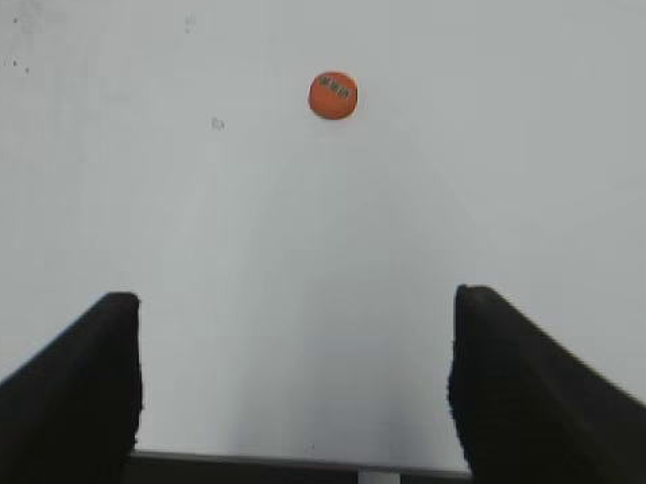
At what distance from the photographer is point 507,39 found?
44.1cm

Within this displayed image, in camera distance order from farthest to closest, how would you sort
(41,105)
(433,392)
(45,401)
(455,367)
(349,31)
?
(349,31) > (41,105) > (433,392) > (455,367) > (45,401)

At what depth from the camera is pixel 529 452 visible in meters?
0.090

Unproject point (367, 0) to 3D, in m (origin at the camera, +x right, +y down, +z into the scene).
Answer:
(0.030, -0.165, 0.446)

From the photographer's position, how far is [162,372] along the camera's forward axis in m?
0.329

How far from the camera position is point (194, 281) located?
35.1cm

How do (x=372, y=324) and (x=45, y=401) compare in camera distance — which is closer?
(x=45, y=401)

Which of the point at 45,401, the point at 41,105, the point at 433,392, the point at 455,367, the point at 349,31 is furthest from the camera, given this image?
the point at 349,31

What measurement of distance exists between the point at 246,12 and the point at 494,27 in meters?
0.167

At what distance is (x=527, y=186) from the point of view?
39.3 cm

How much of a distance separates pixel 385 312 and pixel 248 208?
95 millimetres

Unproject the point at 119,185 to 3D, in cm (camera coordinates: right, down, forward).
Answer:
(-11.5, -3.2, 37.1)

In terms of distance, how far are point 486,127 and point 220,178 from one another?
0.166m

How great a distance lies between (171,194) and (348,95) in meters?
0.121

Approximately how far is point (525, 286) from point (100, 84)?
0.907 ft

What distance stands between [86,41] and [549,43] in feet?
0.994

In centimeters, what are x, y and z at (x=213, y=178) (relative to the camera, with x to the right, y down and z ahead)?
(-6.3, -3.7, 37.9)

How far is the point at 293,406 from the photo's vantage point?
1.077 ft

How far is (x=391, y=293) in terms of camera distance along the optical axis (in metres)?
0.358

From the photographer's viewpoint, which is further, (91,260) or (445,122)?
(445,122)

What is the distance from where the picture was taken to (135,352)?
0.378ft

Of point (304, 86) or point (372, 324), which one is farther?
point (304, 86)

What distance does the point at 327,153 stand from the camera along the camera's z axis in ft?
1.286
